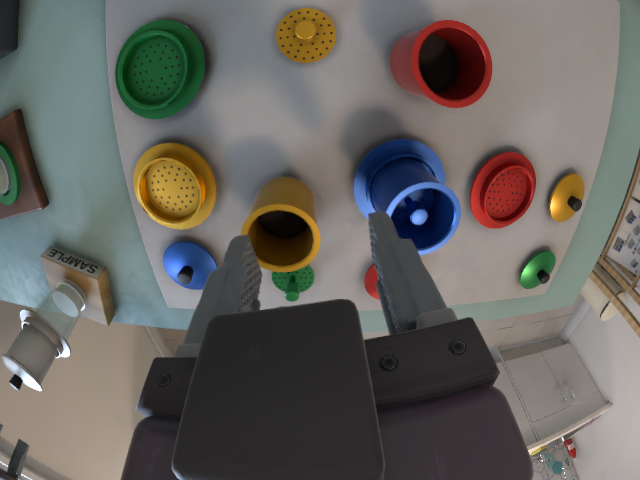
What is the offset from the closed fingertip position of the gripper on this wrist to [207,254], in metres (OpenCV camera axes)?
(-0.099, 0.010, 0.097)

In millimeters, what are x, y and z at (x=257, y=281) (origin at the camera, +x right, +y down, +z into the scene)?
(-33, 22, 153)

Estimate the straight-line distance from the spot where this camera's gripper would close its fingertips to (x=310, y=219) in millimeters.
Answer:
32

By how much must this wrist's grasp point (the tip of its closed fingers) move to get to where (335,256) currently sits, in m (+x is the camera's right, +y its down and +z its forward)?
(0.019, 0.013, 0.114)

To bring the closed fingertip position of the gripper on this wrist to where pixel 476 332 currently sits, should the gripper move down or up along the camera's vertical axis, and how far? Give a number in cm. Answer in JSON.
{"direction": "down", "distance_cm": 2.1}

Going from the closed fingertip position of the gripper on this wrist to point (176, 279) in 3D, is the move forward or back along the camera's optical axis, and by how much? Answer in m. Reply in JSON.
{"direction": "forward", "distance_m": 0.110}

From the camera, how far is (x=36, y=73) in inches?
6.19

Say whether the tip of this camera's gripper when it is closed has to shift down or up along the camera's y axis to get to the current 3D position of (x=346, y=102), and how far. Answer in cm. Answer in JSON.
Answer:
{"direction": "up", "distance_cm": 10.4}

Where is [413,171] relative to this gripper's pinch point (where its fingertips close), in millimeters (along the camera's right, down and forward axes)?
(67, -49, 27)

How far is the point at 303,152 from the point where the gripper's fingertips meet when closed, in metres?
0.093

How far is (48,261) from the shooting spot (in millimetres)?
250

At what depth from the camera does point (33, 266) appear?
0.926ft

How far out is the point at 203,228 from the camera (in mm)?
250

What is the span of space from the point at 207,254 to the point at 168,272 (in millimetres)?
53

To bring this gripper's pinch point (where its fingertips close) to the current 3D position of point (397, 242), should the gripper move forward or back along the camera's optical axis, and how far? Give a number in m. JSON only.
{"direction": "back", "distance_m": 0.038}

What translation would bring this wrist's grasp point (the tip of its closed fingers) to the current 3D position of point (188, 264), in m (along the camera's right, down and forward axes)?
(-0.119, 0.020, 0.097)

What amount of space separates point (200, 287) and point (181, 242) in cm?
5.4

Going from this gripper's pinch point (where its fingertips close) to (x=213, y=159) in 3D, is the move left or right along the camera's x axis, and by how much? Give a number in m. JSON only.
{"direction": "left", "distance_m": 0.081}

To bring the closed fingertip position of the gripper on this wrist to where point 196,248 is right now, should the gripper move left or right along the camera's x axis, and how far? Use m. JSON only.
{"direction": "left", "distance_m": 0.108}

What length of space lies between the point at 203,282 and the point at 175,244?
0.047m
